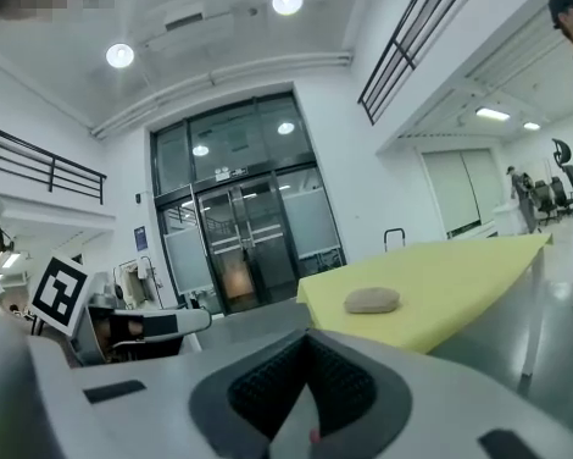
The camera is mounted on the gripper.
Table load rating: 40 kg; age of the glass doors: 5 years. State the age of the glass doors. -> 5 years
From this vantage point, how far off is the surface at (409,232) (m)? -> 3.18
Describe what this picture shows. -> A wide-angle view from a gripper shows a bright indoor space with tall glass doors, railings on an upper level, and a table with a yellow cover holding a rounded greyish-brown object.
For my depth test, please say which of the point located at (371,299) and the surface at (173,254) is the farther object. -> surface at (173,254)
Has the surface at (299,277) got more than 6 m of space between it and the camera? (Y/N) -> N
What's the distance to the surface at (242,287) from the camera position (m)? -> 3.49
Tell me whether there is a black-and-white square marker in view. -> Yes, on the left.
